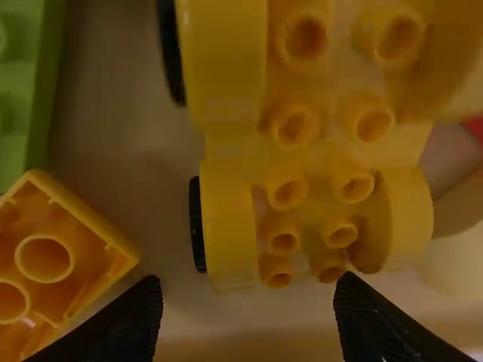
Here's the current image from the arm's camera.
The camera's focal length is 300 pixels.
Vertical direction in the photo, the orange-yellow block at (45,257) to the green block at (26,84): up.
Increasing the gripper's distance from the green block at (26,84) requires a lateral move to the right.
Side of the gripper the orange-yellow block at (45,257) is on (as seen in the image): left
